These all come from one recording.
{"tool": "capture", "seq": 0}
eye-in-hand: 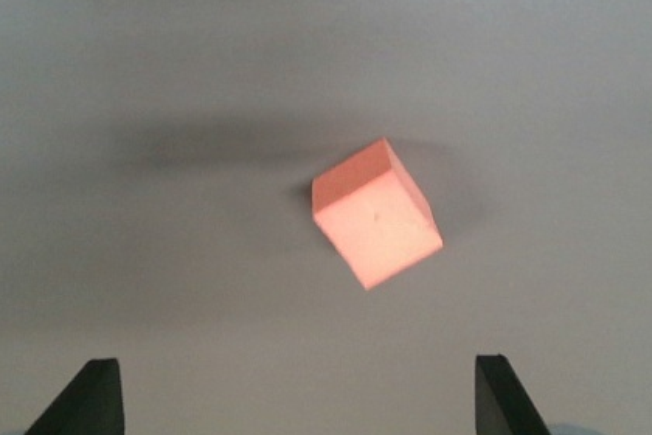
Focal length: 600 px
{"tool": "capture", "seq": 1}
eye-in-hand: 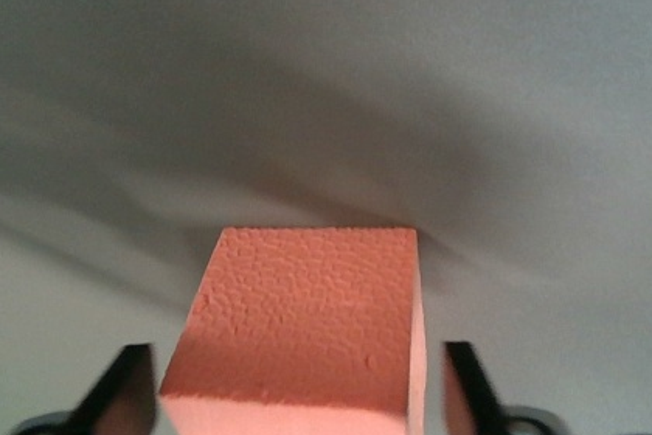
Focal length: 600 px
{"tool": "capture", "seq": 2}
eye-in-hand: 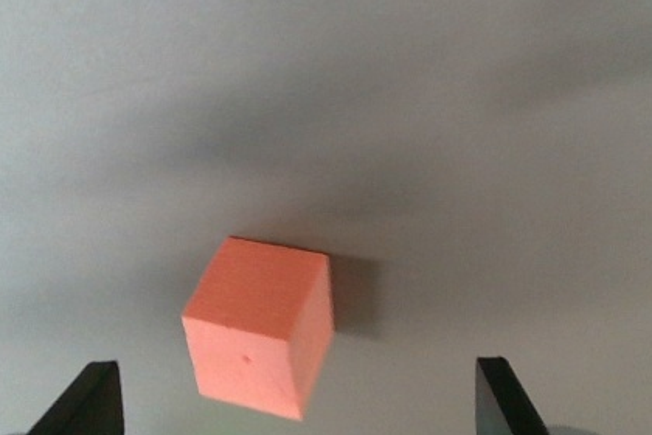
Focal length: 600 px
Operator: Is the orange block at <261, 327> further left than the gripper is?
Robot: yep
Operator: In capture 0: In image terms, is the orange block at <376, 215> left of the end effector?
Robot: nope
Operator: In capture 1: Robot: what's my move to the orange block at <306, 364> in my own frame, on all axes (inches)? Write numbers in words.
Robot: right by zero inches, then up by one inch, then back by one inch
